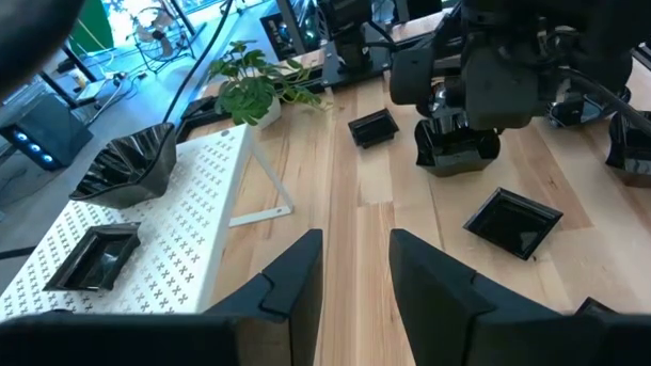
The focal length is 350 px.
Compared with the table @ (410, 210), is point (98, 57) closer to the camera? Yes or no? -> no
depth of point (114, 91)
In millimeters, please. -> ~3840 millimeters
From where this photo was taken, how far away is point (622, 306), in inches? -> ~10 inches
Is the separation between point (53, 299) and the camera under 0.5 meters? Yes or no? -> yes
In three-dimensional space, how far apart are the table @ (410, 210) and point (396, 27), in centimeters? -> ~49 centimeters
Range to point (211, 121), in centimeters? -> ~69 centimeters
